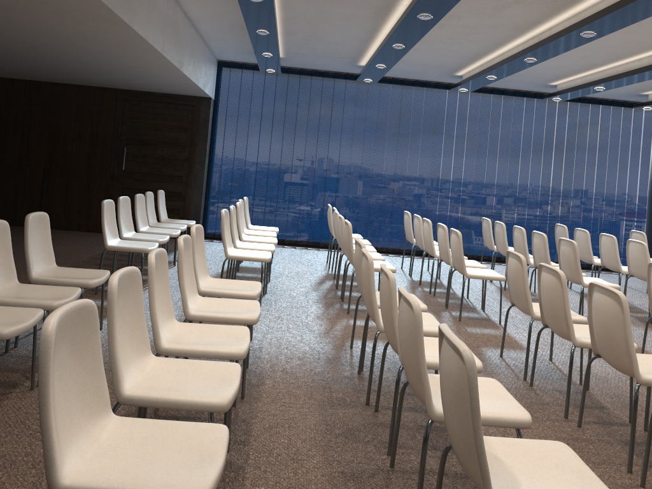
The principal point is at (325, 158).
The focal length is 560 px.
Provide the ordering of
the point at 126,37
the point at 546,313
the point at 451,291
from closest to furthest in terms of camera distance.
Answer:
the point at 546,313, the point at 126,37, the point at 451,291

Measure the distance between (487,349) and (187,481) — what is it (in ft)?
12.0

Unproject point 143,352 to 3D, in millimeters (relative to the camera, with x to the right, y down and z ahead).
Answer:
(-814, 866, 2491)

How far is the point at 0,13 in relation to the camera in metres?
4.69

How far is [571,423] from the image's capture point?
11.0 ft

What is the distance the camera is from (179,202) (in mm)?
9525

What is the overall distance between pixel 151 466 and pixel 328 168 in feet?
27.1

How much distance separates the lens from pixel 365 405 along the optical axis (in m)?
3.37

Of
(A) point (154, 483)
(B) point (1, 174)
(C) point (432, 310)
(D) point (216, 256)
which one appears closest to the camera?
(A) point (154, 483)

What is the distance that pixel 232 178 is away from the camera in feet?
32.0

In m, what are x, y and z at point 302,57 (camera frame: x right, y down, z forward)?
(-0.37, -1.61, 8.92)

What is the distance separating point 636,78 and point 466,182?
354 centimetres

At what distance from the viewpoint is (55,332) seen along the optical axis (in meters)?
1.61

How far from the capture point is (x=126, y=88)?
30.5 ft

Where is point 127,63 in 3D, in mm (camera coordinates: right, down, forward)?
(-2391, -1141, 6707)

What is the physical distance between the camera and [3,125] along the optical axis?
30.6 feet

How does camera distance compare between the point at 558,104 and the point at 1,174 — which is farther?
the point at 558,104

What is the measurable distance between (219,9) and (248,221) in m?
3.22

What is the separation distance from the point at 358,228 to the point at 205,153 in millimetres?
2963

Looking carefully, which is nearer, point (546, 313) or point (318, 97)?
point (546, 313)

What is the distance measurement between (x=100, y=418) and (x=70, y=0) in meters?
3.18

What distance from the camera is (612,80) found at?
7.44 m

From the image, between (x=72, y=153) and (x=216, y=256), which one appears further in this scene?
(x=72, y=153)
